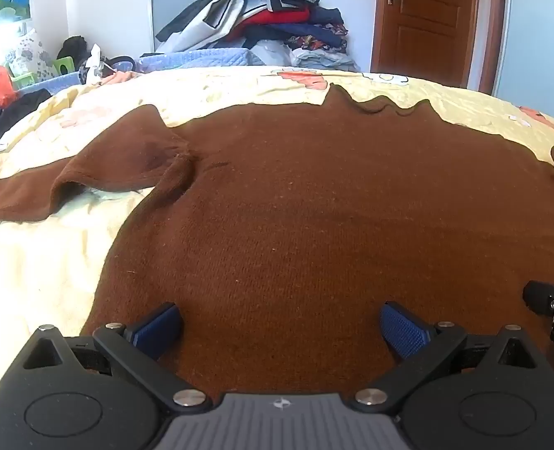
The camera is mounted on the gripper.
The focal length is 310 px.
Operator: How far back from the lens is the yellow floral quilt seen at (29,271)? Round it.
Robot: 16 centimeters
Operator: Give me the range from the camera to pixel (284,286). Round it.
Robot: 14 centimeters
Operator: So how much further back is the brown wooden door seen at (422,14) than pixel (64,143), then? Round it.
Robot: 144 centimeters
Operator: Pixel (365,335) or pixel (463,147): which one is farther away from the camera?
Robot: Pixel (463,147)
